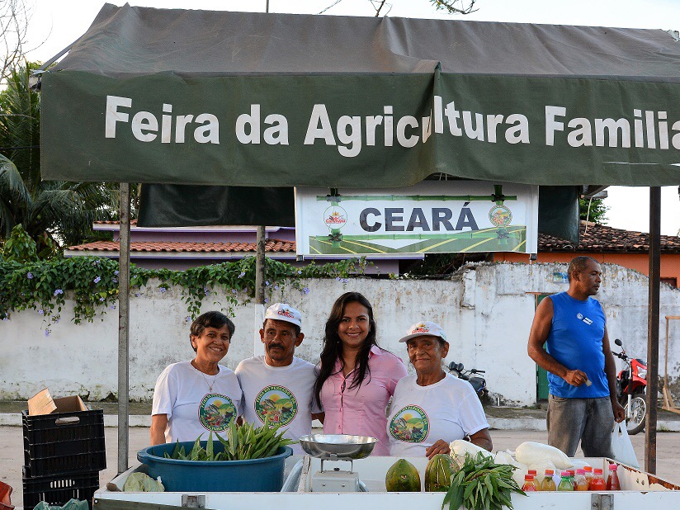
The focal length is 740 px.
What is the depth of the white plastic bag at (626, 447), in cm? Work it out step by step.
Edge pixels: (615, 422), (630, 466)
True span ≈ 30.5 cm
Apparent span = √((630 − 615)² + (466 − 422)²) = 46 px
Distance = focal length × true span / apparent span = 740 × 30.5 / 46 = 490.7 cm
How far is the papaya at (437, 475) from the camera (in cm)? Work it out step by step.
Edge pixels: (439, 453), (439, 491)
True span ≈ 15.2 cm
Apparent span = 491 − 453 = 38 px
Distance = focal length × true span / apparent span = 740 × 15.2 / 38 = 296.0 cm
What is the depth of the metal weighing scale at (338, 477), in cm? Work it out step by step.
Edge pixels: (299, 440), (377, 440)
True span ≈ 31.3 cm
Apparent span = 377 − 299 = 78 px
Distance = focal length × true span / apparent span = 740 × 31.3 / 78 = 296.9 cm
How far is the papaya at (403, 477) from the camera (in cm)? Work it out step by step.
Edge pixels: (385, 479), (420, 479)
True span ≈ 14.4 cm
Apparent span = 420 − 385 = 35 px
Distance = focal length × true span / apparent span = 740 × 14.4 / 35 = 304.5 cm
